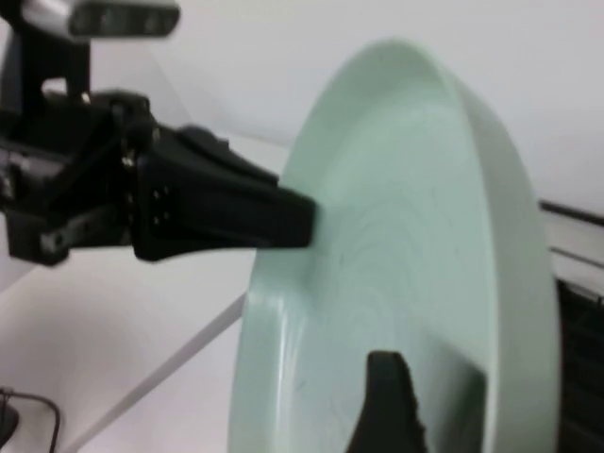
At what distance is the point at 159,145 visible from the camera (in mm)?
226

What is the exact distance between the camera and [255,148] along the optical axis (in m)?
0.94

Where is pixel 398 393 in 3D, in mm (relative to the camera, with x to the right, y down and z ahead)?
(18, 27, 95)

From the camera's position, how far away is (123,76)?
97.9 cm

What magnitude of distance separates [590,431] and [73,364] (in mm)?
616

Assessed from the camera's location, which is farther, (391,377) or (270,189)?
(270,189)

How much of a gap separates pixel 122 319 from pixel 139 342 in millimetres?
68

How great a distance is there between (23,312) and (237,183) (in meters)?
0.81

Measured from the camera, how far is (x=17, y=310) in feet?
3.06

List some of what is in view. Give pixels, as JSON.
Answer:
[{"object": "plate", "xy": [396, 274]}]

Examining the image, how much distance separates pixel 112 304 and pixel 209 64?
1.321ft

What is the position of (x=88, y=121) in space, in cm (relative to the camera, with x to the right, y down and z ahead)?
(-7.8, -4.3, 21.8)

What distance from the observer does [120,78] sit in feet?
3.21

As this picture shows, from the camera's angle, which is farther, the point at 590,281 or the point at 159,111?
the point at 159,111

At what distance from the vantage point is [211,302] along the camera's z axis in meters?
0.73

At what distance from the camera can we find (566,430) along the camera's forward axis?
0.45 m

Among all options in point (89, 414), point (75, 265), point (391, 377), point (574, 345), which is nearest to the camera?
point (391, 377)

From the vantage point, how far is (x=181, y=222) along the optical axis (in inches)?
9.28
